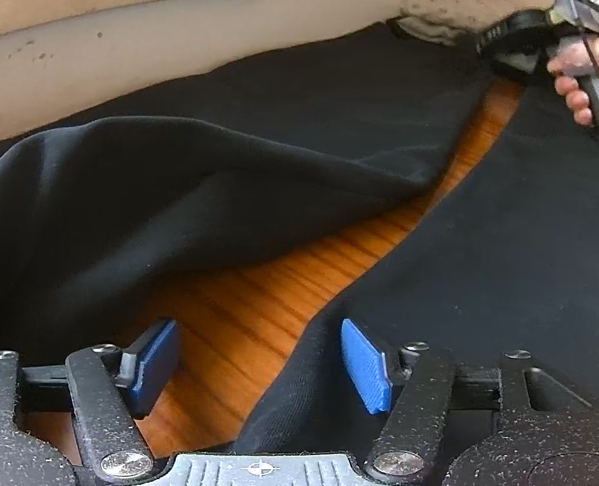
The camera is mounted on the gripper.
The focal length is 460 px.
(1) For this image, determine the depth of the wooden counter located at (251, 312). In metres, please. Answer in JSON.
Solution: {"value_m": 0.190}
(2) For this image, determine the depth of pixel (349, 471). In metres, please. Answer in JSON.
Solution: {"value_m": 0.061}
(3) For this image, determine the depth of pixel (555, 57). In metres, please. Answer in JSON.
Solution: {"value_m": 0.362}
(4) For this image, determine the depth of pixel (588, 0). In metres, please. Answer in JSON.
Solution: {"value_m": 0.300}
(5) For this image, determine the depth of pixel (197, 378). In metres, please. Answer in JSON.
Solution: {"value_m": 0.163}
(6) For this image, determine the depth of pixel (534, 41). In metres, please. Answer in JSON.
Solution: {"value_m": 0.375}
